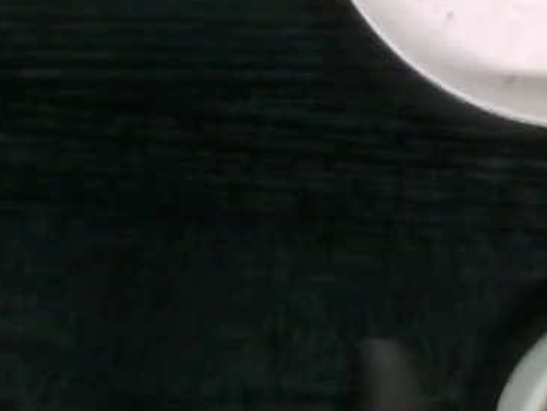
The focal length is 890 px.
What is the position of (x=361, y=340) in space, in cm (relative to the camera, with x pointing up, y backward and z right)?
(-4.9, -33.6, 3.2)

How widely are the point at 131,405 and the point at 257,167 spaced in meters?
0.098

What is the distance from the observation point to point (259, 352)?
1.083 ft

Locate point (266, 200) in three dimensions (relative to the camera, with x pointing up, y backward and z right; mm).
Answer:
(2, -331, -2)

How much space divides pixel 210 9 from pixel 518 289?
154 mm

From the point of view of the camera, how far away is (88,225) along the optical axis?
0.320 meters

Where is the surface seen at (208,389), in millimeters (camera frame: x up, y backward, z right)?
(-67, -327, -24)

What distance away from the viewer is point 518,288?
0.346 m

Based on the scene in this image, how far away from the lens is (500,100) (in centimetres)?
33.5

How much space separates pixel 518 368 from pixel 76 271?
166mm

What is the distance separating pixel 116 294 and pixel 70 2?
0.108 meters

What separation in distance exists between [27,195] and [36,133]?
0.023 metres

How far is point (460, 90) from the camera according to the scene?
33.1 centimetres

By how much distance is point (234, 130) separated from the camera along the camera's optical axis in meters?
0.329

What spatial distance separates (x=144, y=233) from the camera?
0.323 meters

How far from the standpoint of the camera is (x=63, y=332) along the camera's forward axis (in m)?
0.319

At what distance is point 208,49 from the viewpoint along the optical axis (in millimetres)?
328

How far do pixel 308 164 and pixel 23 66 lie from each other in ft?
0.361
